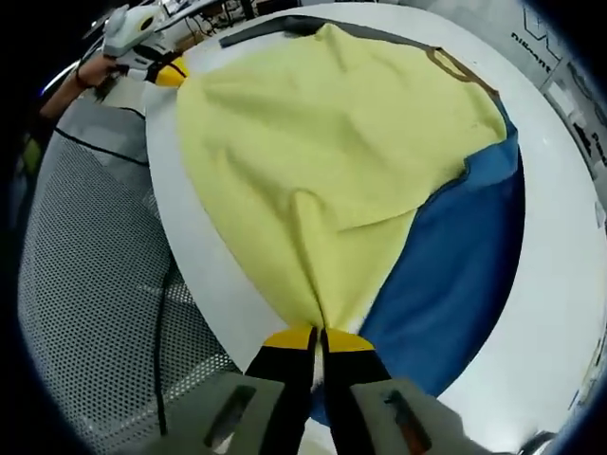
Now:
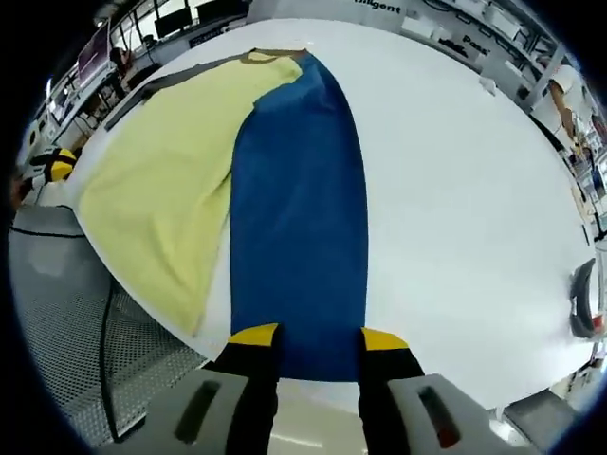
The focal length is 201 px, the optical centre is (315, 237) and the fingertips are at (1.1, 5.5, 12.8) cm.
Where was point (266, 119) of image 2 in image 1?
[465, 193]
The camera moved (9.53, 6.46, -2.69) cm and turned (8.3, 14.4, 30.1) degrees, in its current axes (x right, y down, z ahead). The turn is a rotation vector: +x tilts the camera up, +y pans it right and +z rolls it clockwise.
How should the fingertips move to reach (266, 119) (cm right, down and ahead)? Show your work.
In image 1: (465, 193)
Lens distortion: too large to triangulate
Depth by eye ≈ 16.0 cm
Right of the camera ≈ -4.5 cm
Down from the camera ≈ -11.0 cm
From the fingertips = (right, down, depth) - fingertips = (-4.5, -11.0, 16.0) - (1.1, 5.5, 12.8) = (-5.6, -16.5, 3.2) cm
Between the fingers? no
